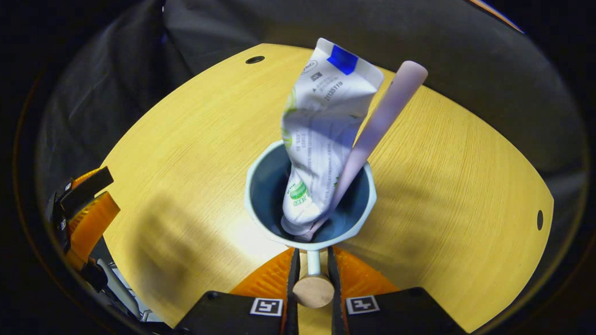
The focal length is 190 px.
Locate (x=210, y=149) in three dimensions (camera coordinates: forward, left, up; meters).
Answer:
(0.253, 0.131, 0.031)

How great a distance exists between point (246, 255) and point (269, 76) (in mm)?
366

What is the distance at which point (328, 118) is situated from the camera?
0.251ft

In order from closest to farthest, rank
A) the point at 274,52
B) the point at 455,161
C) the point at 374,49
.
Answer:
the point at 455,161
the point at 374,49
the point at 274,52

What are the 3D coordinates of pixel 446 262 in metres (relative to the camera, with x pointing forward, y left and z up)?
(0.133, -0.172, -0.127)

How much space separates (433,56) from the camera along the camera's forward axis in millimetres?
218

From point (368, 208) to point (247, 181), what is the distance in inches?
2.79

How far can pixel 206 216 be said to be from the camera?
0.202 metres

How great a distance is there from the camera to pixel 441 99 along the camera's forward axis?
25.9 centimetres

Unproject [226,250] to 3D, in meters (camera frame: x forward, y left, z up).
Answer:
(0.178, 0.083, -0.106)

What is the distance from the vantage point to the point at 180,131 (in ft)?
0.936

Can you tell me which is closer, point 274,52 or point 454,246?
point 454,246

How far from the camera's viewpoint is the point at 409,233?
0.536ft

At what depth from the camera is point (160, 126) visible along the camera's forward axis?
304mm

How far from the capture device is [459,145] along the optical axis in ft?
0.666

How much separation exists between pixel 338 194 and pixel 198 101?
367mm

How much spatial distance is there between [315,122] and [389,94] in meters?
0.041

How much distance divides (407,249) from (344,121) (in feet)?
0.578

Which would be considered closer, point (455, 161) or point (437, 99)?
point (455, 161)

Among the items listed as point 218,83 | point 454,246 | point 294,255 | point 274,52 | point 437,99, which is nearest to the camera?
point 294,255

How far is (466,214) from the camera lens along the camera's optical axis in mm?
154

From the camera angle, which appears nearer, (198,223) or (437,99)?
(198,223)

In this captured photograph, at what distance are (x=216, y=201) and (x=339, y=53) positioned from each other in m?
0.217
